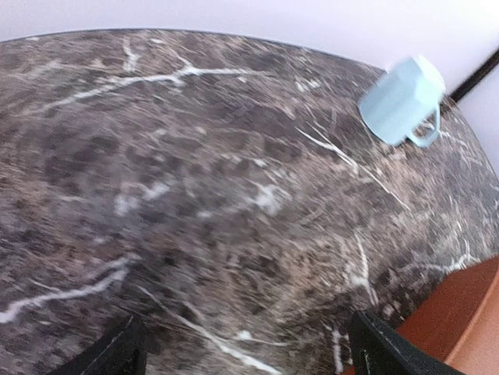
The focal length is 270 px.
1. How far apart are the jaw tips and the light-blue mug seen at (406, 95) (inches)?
12
